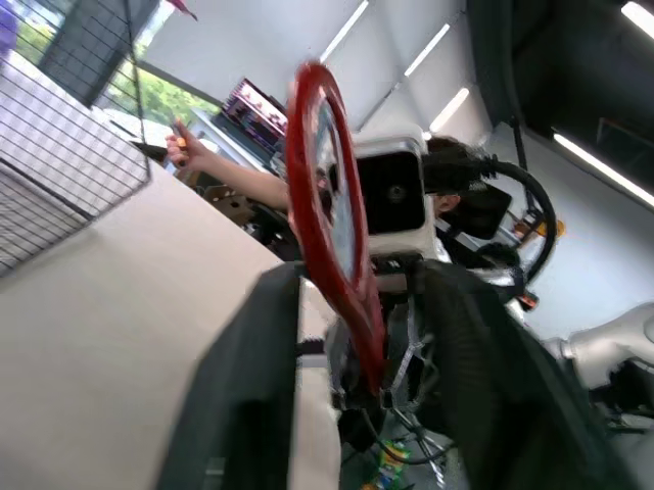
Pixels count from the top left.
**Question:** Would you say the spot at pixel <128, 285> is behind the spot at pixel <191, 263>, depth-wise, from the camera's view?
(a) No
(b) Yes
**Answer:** (a) No

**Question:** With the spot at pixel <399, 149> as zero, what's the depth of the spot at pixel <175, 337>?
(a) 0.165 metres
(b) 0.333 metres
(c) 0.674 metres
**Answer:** (a) 0.165 metres

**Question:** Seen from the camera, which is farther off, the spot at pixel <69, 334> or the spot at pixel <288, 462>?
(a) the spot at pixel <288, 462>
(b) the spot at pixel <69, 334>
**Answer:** (b) the spot at pixel <69, 334>

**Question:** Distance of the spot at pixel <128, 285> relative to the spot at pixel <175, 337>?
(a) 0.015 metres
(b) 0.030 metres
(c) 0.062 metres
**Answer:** (c) 0.062 metres

